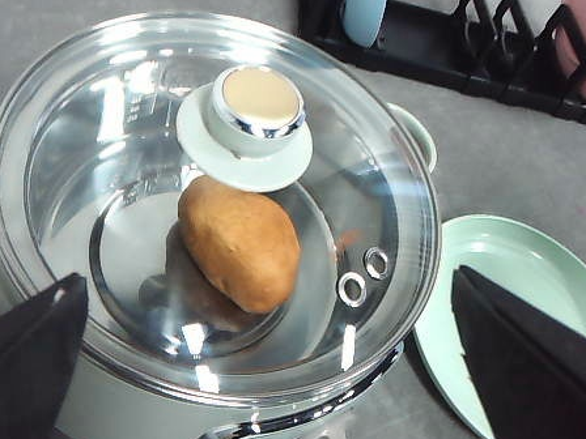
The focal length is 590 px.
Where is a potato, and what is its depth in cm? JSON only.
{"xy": [240, 235], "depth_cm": 34.6}
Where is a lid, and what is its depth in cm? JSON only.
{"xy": [88, 166], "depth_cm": 37.2}
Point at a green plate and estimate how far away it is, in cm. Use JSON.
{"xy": [504, 248], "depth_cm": 53.5}
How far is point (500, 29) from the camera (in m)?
0.70
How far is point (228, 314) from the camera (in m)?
0.38
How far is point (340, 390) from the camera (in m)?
0.27
